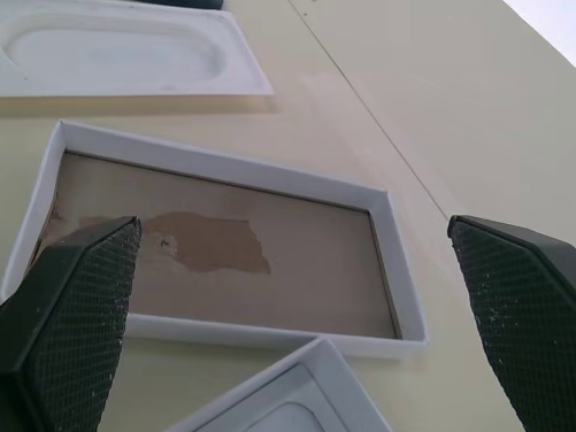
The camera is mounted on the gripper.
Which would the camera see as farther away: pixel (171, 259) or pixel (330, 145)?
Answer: pixel (330, 145)
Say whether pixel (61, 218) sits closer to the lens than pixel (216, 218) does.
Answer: yes
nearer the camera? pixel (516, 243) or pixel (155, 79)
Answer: pixel (516, 243)
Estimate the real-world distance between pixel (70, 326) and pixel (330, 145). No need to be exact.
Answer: approx. 10 in
